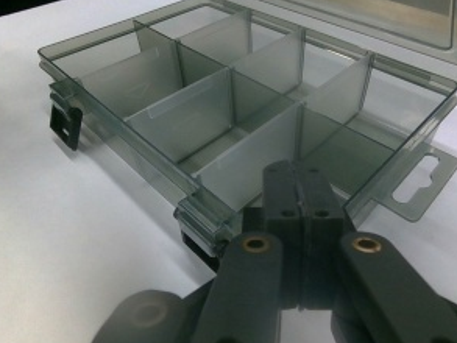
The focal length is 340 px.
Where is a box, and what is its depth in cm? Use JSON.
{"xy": [265, 72], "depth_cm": 20.0}
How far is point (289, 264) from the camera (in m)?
0.08
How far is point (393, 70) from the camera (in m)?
0.18
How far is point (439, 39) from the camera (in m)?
0.15
